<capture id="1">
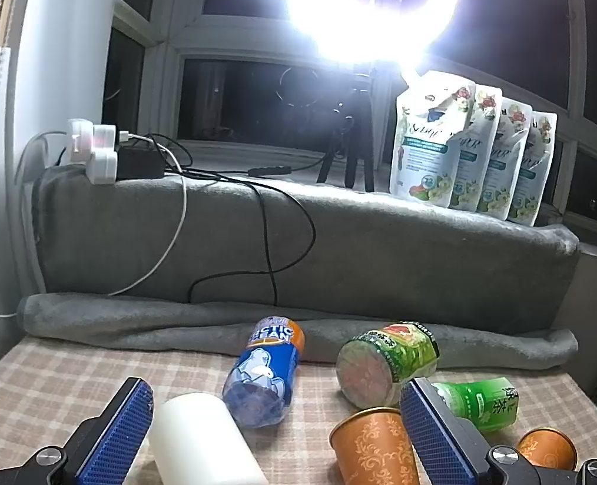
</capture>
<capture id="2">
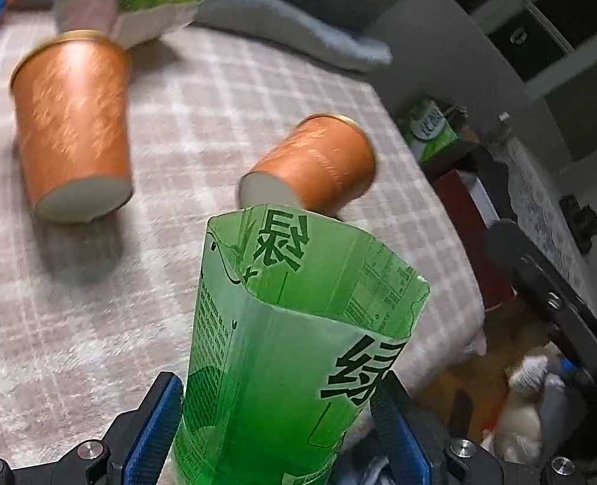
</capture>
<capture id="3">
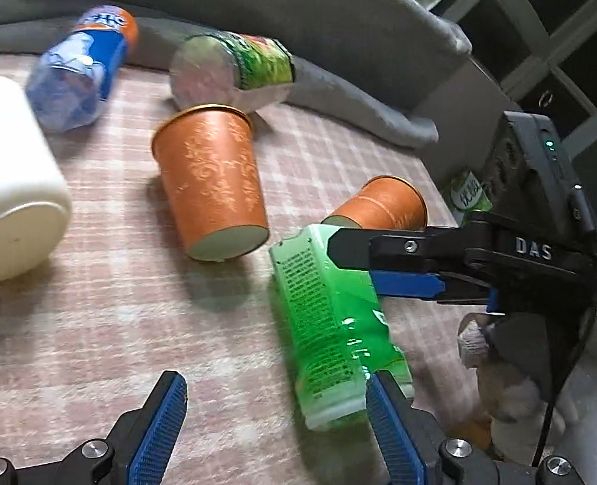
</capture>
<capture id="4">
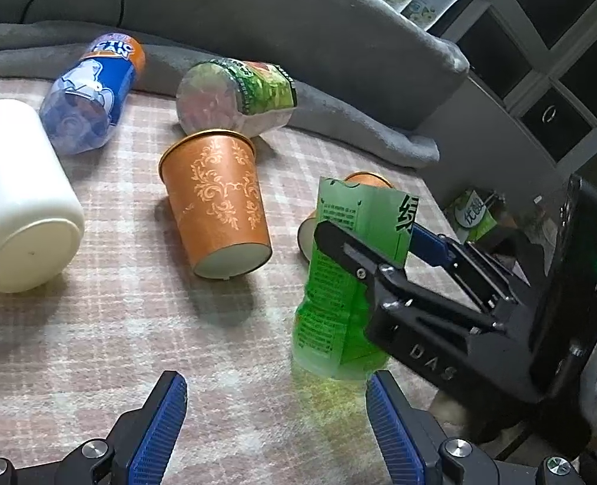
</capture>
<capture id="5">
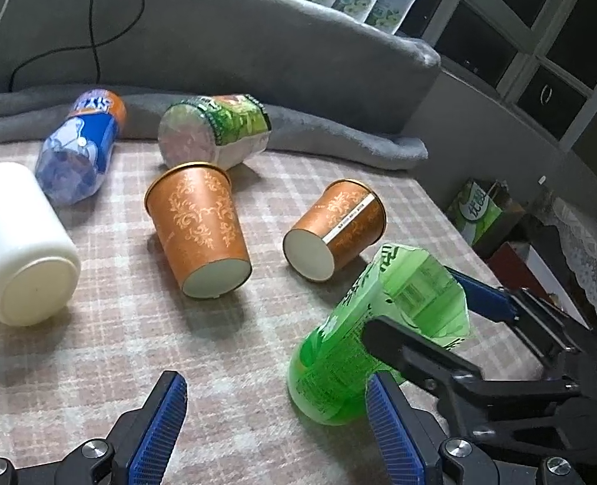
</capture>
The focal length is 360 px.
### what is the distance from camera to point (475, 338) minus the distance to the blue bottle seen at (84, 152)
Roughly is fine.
About 11 centimetres

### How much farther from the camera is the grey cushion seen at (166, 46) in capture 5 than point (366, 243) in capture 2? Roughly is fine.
24 centimetres

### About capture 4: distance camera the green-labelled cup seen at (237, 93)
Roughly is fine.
About 28 centimetres

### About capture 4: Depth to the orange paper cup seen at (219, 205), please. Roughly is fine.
About 21 centimetres

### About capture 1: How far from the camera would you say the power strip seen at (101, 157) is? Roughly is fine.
About 37 centimetres

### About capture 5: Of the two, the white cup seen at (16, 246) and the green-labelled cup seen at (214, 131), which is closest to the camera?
The white cup

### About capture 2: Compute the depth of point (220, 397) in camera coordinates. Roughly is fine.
About 9 centimetres

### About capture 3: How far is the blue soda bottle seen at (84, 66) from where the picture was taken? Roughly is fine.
About 18 centimetres

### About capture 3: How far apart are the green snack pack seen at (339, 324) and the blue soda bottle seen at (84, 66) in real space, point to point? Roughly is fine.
About 22 centimetres

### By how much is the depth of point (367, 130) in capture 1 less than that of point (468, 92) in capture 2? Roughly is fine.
25 centimetres

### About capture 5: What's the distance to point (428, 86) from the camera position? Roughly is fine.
About 54 centimetres

